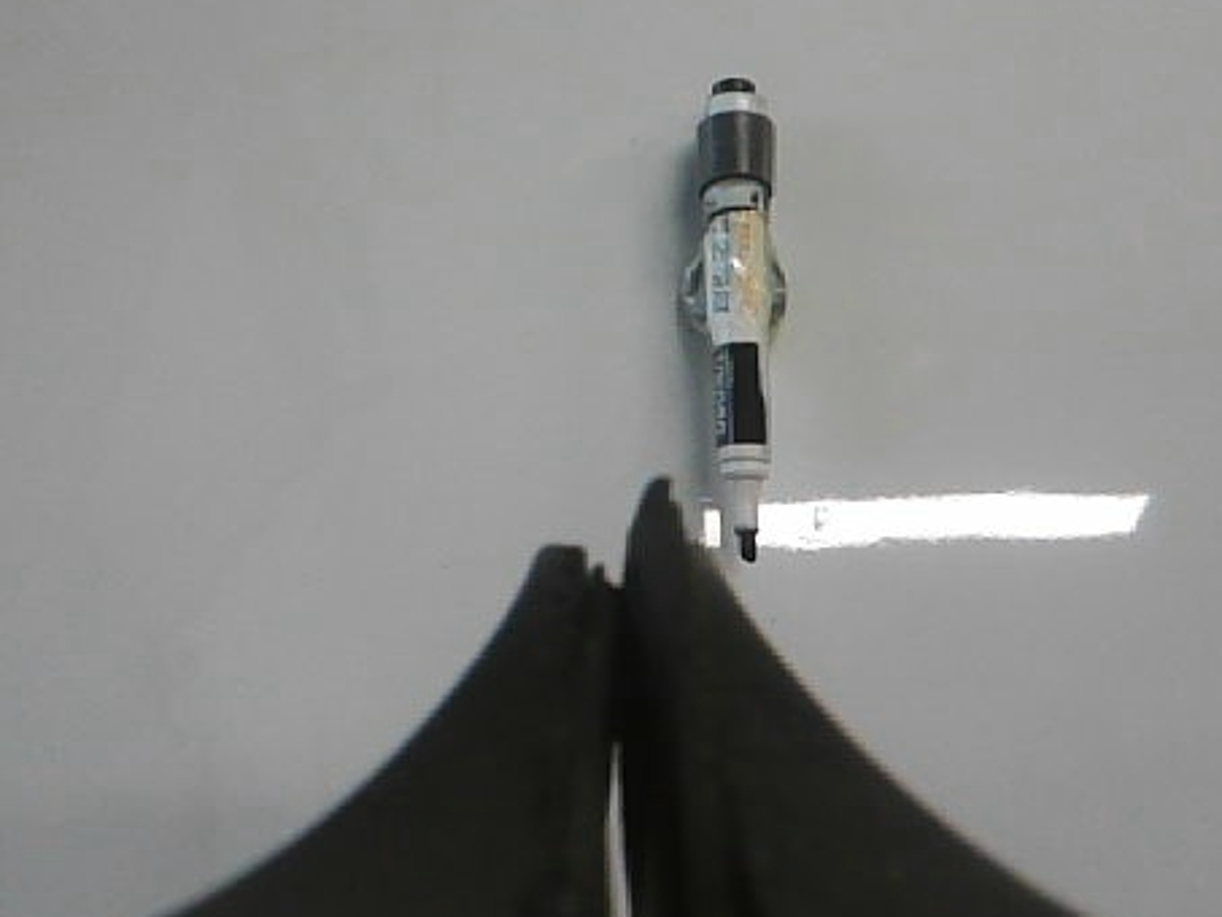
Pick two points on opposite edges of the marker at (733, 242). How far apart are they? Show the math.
Actual size ≈ 12.3 cm
Opposite edges: (733, 79), (733, 532)
Apparent size = 532 - 79 = 453 px
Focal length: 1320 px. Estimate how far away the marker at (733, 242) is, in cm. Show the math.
Depth = focal length × actual size / apparent size = 1320 × 12.3 / 453 = 35.8 cm
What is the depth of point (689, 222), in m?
0.39
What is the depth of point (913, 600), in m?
0.37
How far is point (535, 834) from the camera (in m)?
0.07
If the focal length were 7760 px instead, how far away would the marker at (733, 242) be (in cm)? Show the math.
Depth = focal length × actual size / apparent size = 7760 × 12.3 / 453 = 210.7 cm
